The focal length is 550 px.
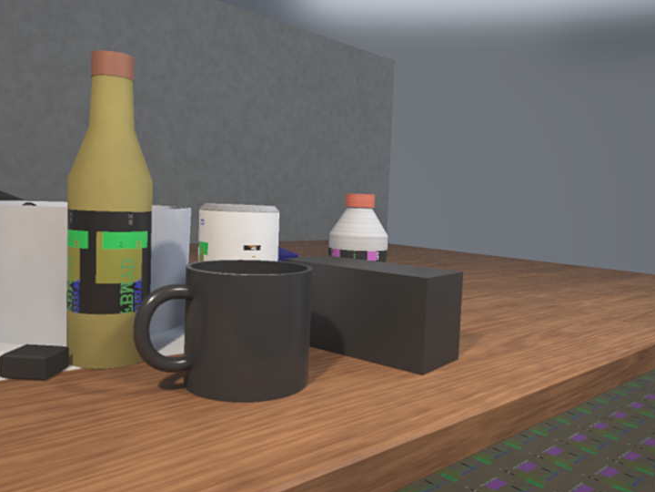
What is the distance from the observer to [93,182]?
1.303ft

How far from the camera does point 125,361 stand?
416 mm

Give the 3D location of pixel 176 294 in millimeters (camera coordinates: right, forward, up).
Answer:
(-95, 354, -31)

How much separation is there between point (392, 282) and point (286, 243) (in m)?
1.17

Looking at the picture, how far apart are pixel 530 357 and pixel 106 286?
0.35 m

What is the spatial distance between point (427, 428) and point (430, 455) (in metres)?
0.02

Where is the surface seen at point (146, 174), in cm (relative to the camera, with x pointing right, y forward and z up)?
(-13.8, 42.2, 5.4)

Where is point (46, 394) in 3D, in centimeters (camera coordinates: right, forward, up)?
(-17.7, 35.5, -9.4)

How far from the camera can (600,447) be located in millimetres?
2231

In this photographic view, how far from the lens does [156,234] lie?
0.50 meters

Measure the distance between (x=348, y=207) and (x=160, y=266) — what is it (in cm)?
19.2

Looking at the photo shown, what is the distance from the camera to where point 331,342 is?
475mm

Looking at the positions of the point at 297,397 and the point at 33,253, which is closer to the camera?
the point at 297,397

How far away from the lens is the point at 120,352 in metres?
0.41

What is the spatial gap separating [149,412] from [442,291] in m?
0.23

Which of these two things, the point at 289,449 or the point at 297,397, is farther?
the point at 297,397

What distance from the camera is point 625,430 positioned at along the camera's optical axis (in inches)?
95.05

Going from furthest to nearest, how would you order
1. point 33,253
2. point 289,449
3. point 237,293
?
point 33,253 → point 237,293 → point 289,449

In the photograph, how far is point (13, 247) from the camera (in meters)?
0.46

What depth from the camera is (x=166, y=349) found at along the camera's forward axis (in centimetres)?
46.5

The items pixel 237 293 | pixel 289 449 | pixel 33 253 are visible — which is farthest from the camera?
pixel 33 253

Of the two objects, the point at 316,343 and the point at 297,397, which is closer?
the point at 297,397

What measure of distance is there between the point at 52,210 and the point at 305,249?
100.3 centimetres
